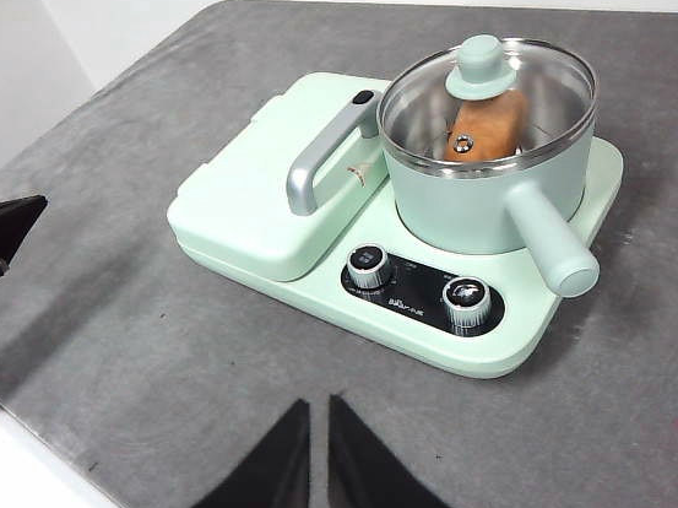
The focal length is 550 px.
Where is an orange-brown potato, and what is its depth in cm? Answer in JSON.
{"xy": [488, 123], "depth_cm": 40.4}
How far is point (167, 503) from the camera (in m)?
0.431
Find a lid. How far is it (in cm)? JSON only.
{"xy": [486, 87], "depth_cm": 38.7}
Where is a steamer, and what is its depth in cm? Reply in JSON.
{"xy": [492, 188], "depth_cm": 38.1}
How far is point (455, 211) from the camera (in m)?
0.406
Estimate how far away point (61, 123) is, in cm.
89.9
